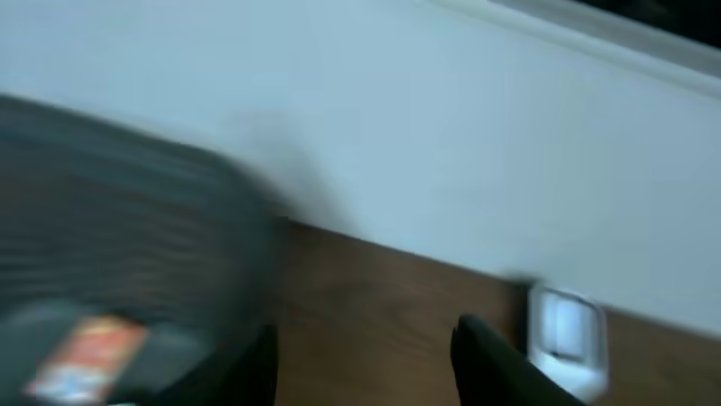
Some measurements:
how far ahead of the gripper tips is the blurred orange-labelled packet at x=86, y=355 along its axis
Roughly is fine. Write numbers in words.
One hundred seventy-three millimetres

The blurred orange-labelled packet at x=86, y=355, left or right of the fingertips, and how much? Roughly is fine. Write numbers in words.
Left by two hundred sixty-three millimetres

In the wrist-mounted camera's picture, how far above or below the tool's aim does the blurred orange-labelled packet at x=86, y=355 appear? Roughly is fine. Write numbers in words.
Down by two hundred eight millimetres

